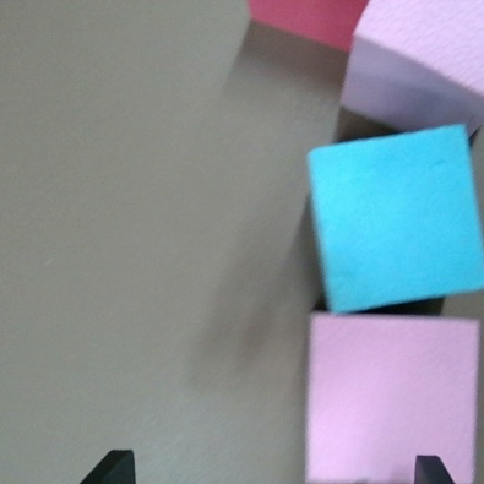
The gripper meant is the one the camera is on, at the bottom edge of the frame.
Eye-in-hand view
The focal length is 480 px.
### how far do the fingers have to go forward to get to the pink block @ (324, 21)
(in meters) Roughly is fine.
around 0.07 m

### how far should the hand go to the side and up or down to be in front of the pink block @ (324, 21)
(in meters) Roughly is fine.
right 0.02 m; up 0.18 m

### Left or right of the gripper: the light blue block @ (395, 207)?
right

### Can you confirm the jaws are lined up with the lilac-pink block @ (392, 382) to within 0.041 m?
nope

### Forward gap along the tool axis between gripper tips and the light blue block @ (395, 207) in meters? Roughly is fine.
around 0.02 m

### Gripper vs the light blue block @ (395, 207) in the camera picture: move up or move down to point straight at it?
up

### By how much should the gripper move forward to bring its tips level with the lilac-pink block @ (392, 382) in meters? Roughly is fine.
around 0.01 m

